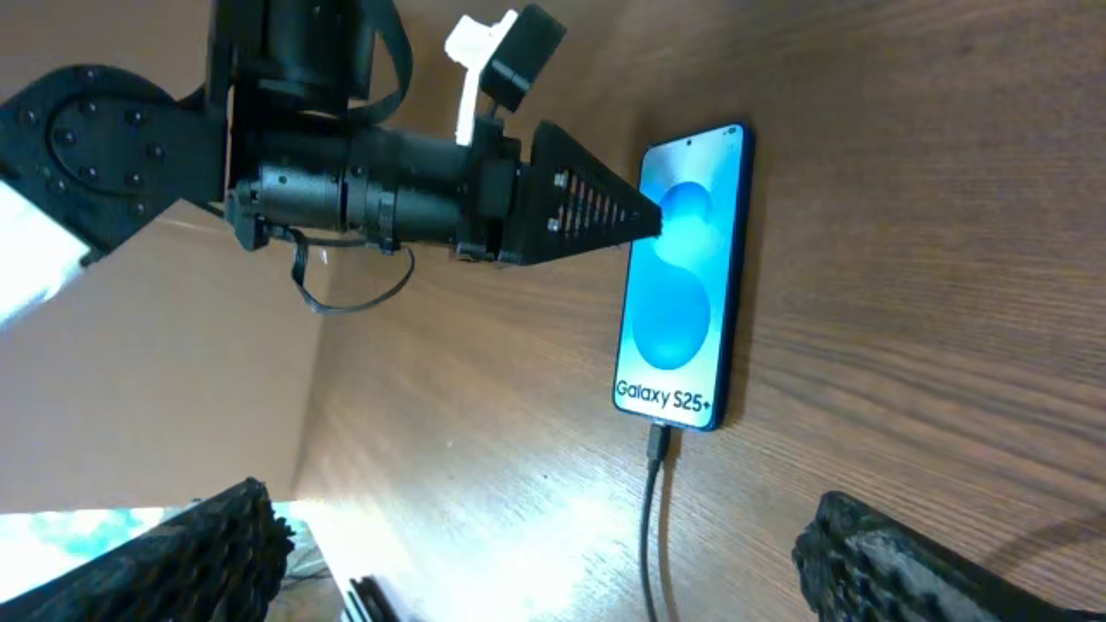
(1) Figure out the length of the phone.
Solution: Approx. 6.2 inches
